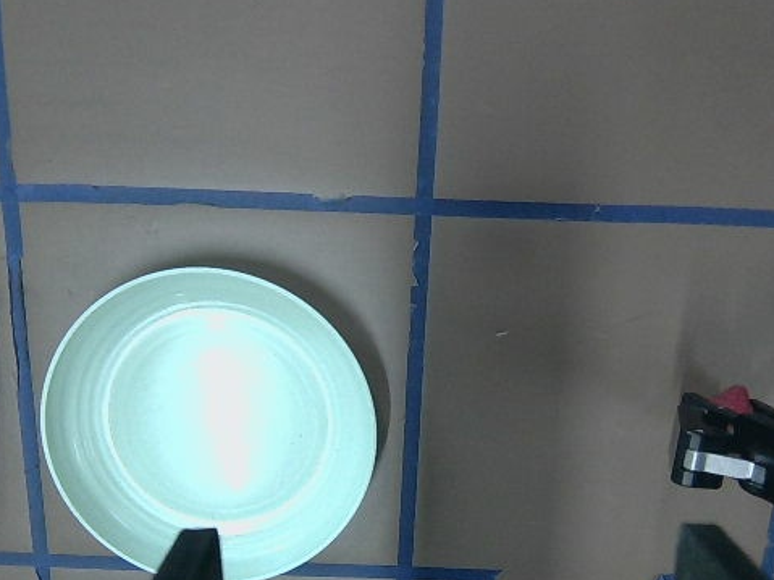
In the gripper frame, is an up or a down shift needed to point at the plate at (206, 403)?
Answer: down
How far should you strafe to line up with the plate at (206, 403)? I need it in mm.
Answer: 131 mm left
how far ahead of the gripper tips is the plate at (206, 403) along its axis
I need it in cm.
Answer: 29.4 cm
